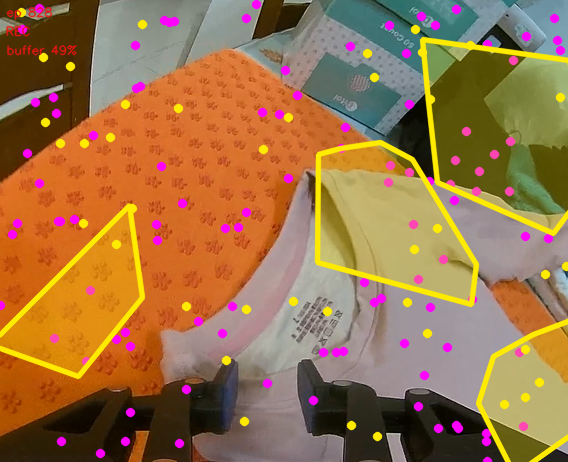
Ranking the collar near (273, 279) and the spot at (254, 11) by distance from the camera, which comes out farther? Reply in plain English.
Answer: Between the spot at (254, 11) and the collar near (273, 279), the one that lies farther from the camera is the spot at (254, 11).
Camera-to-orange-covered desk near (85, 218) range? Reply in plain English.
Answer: Looking through the camera, the orange-covered desk near (85, 218) is about 0.185 m away.
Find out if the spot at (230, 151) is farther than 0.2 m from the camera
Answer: yes
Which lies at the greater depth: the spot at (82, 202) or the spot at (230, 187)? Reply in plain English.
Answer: Between the spot at (82, 202) and the spot at (230, 187), the greater distance from the camera belongs to the spot at (230, 187).
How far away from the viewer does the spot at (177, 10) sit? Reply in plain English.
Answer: The spot at (177, 10) has a depth from the camera of 2.240 m.
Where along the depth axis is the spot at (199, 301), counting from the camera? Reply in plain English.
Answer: The distance between the camera and the spot at (199, 301) comes out to 0.192 m.
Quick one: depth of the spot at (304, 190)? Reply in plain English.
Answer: In camera coordinates, the spot at (304, 190) has a depth of 0.263 m.
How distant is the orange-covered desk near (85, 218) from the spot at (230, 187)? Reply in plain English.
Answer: The straight-line distance between the spot at (230, 187) and the orange-covered desk near (85, 218) is 0.107 m.
